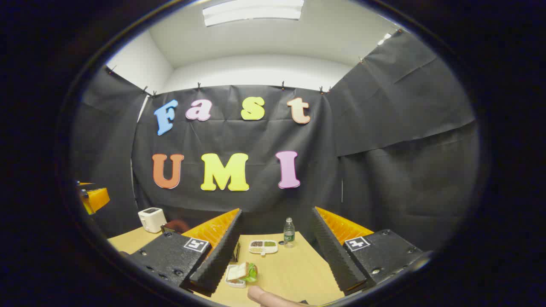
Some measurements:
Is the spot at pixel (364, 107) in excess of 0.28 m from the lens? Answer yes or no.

Yes.

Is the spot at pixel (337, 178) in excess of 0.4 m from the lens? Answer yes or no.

Yes.

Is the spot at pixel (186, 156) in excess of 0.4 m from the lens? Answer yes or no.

Yes.

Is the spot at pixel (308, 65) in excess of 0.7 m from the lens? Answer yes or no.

Yes.

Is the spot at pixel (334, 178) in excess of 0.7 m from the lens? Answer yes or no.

Yes.

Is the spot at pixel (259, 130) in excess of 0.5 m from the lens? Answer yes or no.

Yes.

